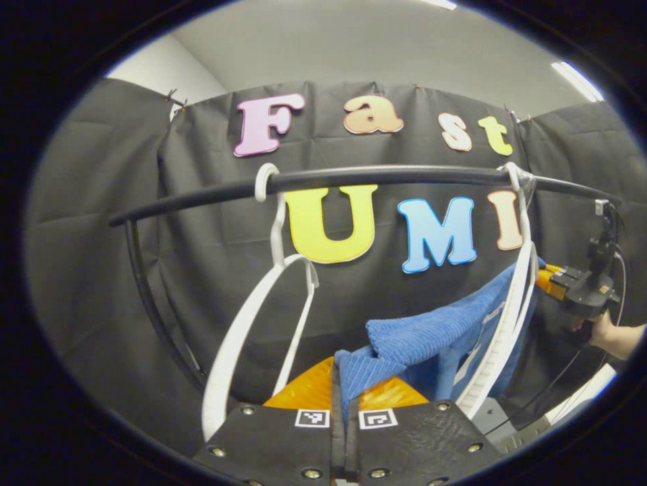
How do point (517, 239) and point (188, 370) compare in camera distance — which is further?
point (517, 239)

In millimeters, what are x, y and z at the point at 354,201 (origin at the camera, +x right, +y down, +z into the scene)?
(110, -172, 765)

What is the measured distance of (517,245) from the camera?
766mm

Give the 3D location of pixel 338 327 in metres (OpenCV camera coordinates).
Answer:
(0.052, 0.355, 0.746)

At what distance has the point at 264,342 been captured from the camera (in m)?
0.723

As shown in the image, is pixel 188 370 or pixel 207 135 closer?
pixel 188 370

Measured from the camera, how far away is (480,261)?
78.9cm

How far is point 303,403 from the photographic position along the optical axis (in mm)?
71

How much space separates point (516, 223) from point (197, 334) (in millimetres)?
1591

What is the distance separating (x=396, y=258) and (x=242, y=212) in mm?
598

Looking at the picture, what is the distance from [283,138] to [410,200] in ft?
1.901

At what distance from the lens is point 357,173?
0.149 m

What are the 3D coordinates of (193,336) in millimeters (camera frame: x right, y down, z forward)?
(-553, 430, 696)

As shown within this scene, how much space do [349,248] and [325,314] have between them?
0.945 feet

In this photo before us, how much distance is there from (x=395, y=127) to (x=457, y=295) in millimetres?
877

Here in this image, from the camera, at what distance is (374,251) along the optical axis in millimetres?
774

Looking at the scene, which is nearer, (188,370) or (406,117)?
(188,370)

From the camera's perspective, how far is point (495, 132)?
0.793m

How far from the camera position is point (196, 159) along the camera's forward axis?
2.416ft

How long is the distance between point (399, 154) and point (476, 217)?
47.4cm

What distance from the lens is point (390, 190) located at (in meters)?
0.777
